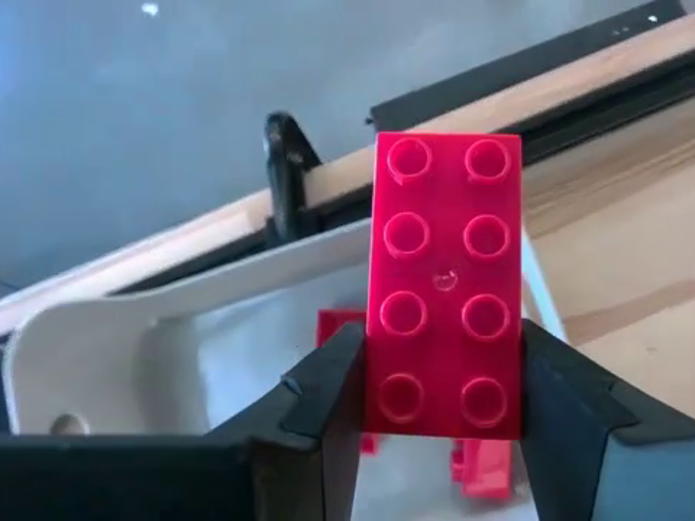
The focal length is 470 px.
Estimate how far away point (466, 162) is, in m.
0.096
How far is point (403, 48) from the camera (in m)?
1.134
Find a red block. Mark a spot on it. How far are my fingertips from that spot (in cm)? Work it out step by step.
Where the fingertips would meet: pixel (438, 346), depth ≈ 11.0 cm
Red block: pixel (443, 274), depth ≈ 9.6 cm
Ahead = object depth - fingertip depth = 9.6 - 11.0 = -1.4 cm
Right of the fingertips ≈ 0.0 cm
Down from the fingertips ≈ -1.7 cm
Straight-line distance = √(ahead² + right² + down²) = √((-1.4)² + 0.0² + (-1.7)²) = 2.2 cm
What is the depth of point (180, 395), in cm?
24.4
